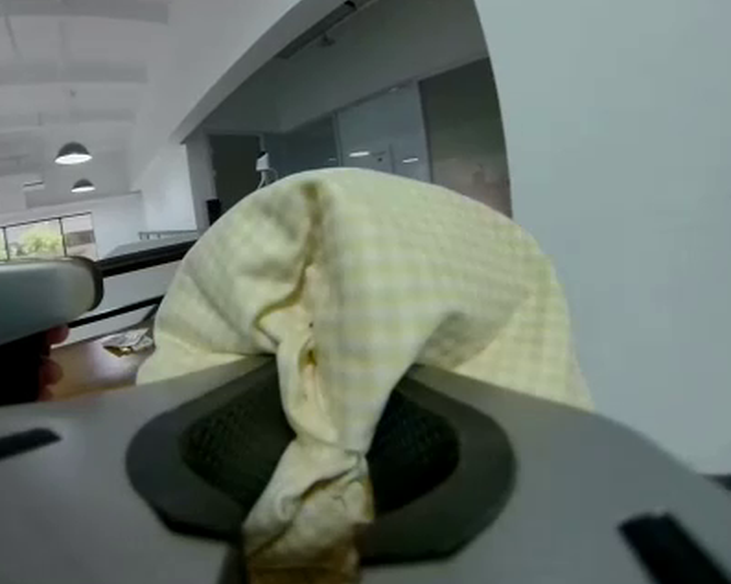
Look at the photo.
<question>How far from the point at (295, 69) is the point at (129, 260)?
A) 7.23 meters
B) 2.05 meters
C) 3.85 meters</question>
<answer>C</answer>
<question>Estimate the distance that separates the point at (363, 122) and the point at (301, 148).
A) 1.29 meters
B) 0.90 meters</question>
<answer>A</answer>
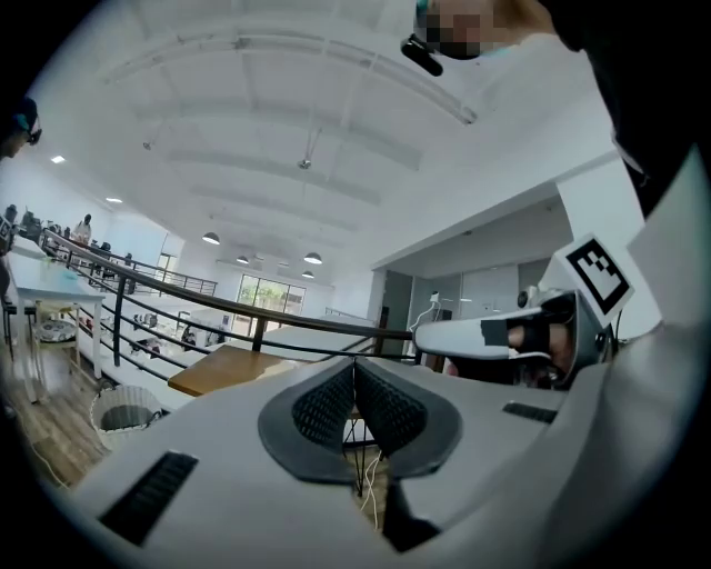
<question>How far from the point at (378, 336) is the point at (378, 240)?
A) 4.58 meters
B) 2.51 meters</question>
<answer>B</answer>
<question>Estimate the distance that separates the point at (224, 212) and the point at (281, 257).
A) 2.69 meters
B) 4.04 meters</question>
<answer>A</answer>
